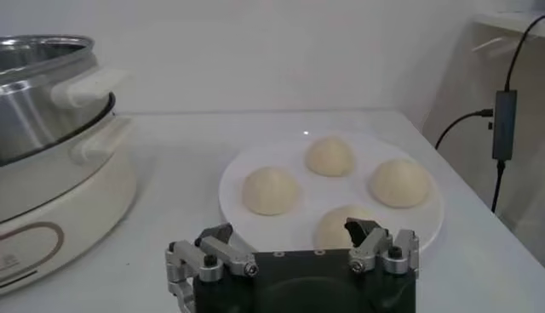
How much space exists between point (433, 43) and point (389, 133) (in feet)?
0.724

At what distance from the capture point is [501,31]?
520 millimetres

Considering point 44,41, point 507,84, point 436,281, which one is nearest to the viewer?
point 436,281

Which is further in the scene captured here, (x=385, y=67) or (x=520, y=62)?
(x=385, y=67)

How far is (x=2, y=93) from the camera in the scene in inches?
9.48

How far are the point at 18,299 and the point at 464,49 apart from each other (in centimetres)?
84.6

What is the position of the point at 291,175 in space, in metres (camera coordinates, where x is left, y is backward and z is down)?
(-0.027, -0.457, 0.022)

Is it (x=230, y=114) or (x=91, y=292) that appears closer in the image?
(x=91, y=292)

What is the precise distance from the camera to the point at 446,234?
0.356 meters

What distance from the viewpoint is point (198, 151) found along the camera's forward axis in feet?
1.800

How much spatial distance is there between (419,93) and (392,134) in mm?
168

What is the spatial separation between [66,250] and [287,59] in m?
0.522

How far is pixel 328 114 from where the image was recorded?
0.675 metres

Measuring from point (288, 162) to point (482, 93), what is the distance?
49.1cm

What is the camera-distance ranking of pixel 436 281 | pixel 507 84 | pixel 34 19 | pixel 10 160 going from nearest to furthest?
pixel 10 160 < pixel 436 281 < pixel 507 84 < pixel 34 19

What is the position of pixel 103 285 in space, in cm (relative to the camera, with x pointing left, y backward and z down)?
(18.9, -30.6, 13.6)

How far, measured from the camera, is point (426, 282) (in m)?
0.298

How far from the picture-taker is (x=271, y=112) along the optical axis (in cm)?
69.3

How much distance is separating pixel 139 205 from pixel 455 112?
728 mm

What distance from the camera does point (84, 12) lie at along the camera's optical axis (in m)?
0.571

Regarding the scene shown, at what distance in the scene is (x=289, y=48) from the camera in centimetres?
60.9

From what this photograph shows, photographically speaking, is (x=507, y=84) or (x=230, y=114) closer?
(x=507, y=84)

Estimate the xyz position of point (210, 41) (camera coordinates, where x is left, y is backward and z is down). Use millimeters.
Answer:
(139, -602, -260)
